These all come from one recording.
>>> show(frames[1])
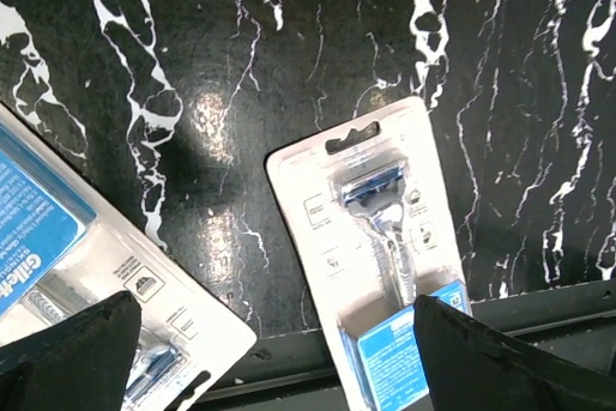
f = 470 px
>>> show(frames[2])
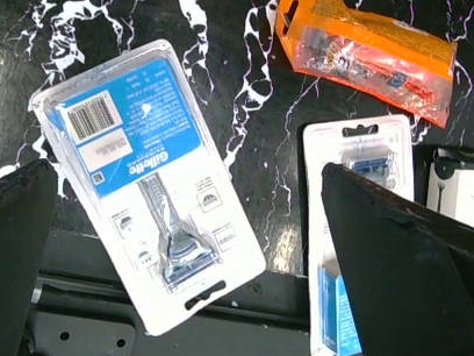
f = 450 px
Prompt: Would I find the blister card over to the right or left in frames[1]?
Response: Left.

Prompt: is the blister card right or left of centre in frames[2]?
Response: Left.

